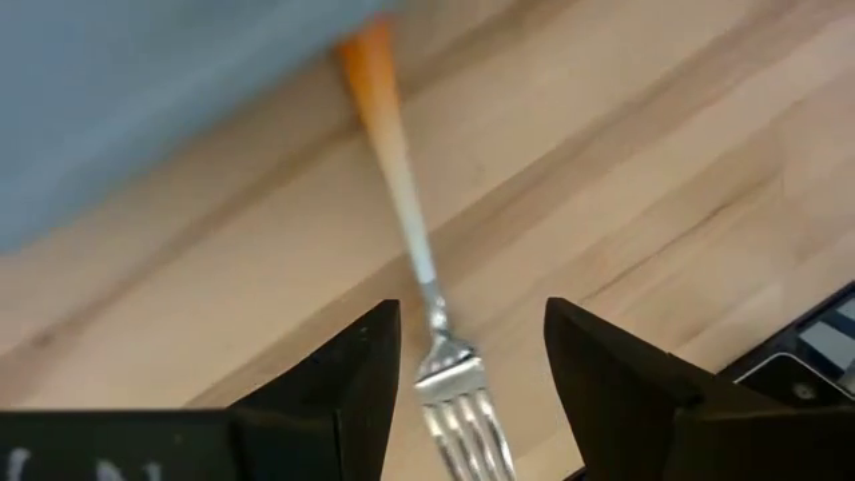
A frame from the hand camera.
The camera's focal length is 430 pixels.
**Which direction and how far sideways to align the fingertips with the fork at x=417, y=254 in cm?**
left 1.5cm

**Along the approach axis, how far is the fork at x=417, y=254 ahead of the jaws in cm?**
3.7cm

